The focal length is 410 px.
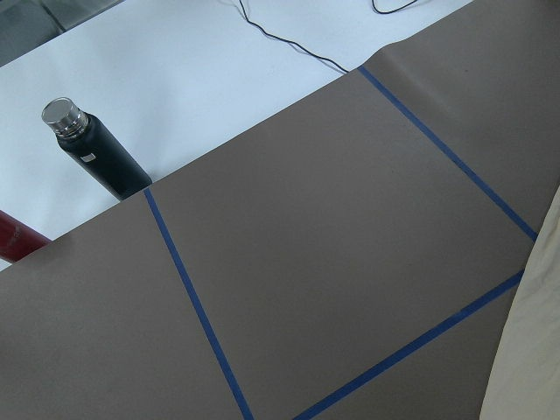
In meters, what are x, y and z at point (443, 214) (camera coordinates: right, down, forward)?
(0.210, 0.003, 0.527)

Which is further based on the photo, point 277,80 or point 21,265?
point 277,80

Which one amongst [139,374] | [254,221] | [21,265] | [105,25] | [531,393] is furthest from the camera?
[105,25]

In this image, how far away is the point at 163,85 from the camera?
2.944 ft

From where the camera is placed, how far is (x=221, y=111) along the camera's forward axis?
82.6cm

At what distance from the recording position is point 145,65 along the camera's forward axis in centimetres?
94.0

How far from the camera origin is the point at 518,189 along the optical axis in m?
0.52

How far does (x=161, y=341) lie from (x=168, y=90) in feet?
1.88

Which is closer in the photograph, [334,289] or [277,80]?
[334,289]

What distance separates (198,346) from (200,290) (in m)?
0.07

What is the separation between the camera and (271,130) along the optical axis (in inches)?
25.32

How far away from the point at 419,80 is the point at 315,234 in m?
0.30

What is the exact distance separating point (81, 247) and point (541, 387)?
0.61 metres

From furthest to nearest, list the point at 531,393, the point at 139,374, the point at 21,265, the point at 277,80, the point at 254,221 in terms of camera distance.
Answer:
the point at 277,80 > the point at 21,265 > the point at 254,221 > the point at 139,374 > the point at 531,393

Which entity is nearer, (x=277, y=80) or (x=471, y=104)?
(x=471, y=104)

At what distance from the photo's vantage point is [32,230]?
26.34 inches

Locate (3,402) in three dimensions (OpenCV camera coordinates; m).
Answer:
(-0.356, 0.244, 0.519)

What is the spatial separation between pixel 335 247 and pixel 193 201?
0.22m

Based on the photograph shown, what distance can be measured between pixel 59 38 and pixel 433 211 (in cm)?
104.1

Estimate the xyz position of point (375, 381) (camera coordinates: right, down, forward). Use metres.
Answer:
(0.106, 0.187, 0.452)

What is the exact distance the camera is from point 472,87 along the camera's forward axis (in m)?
0.61

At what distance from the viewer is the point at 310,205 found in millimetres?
570

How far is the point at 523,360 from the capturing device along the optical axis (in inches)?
17.08
